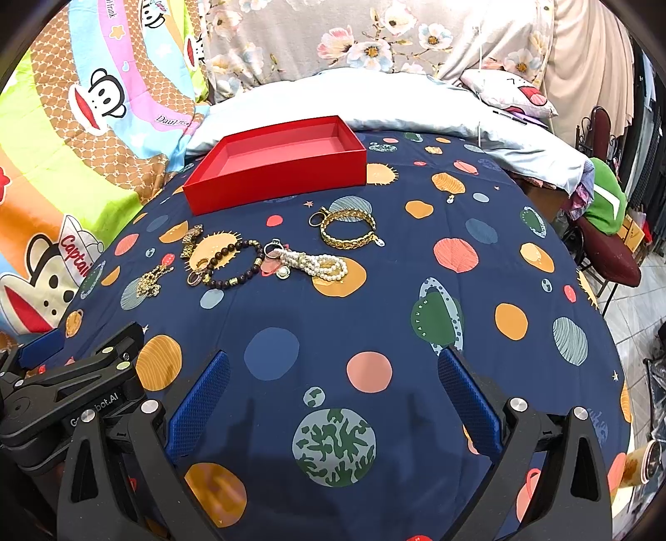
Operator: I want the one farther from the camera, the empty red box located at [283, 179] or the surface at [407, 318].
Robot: the empty red box located at [283, 179]
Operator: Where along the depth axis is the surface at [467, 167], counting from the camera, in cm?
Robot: 36.3 centimetres
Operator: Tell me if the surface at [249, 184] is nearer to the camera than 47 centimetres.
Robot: yes
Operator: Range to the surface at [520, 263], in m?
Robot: 0.215 metres
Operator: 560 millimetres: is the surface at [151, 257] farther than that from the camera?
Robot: no
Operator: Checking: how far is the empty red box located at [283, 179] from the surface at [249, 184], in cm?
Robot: 4.4 centimetres
